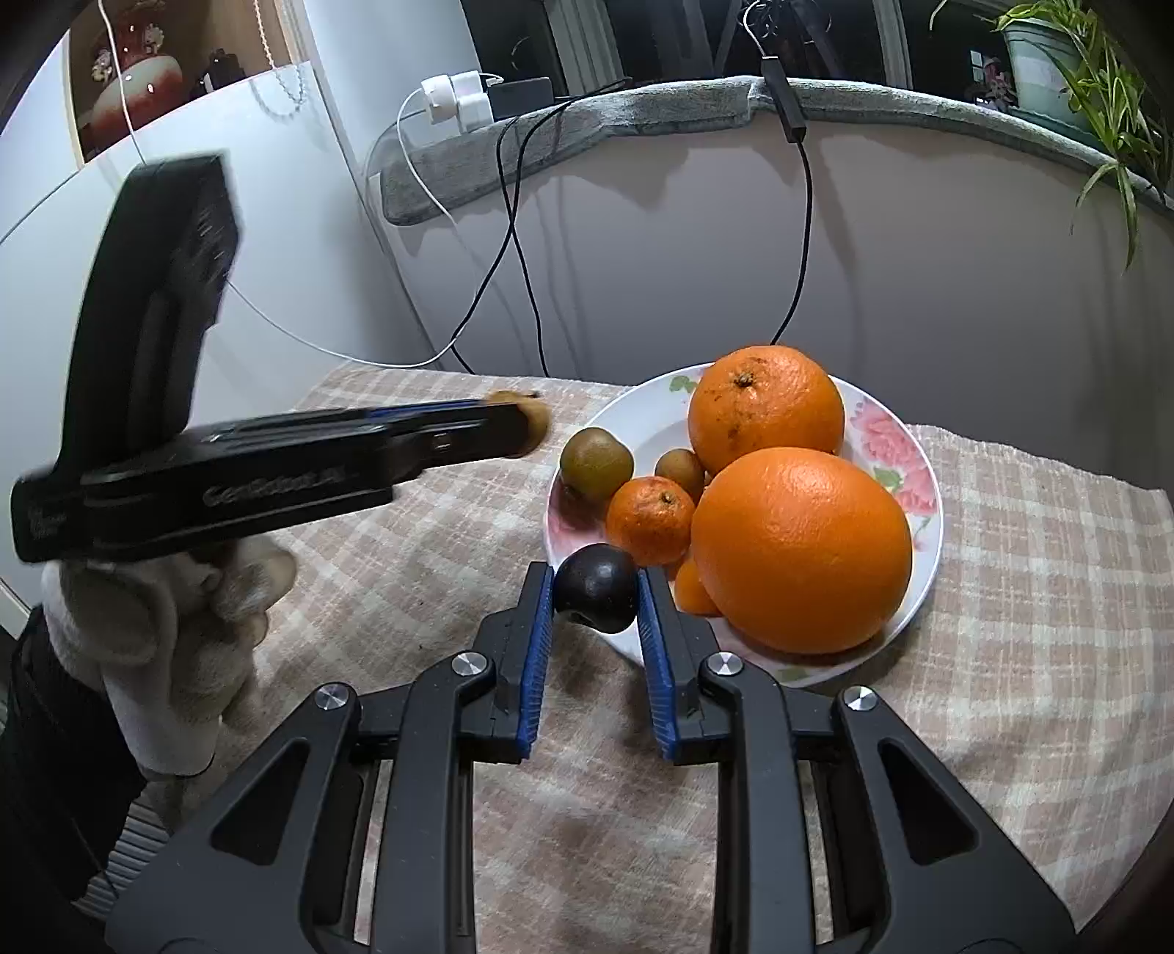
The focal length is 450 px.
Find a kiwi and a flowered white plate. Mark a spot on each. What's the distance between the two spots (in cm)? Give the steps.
Kiwi: pixel (596, 465), depth ≈ 19.0 cm
Flowered white plate: pixel (646, 419), depth ≈ 23.8 cm
Gap in the image plane ≈ 3.6 cm
Depth gap = 23.8 - 19.0 = 4.8 cm
Straight-line distance = √(gap in the image plane² + depth gap²) = √(3.6² + 4.8²) = 6.0 cm
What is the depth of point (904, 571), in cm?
10.5
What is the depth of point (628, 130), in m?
0.27
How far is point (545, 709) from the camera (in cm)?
16.5
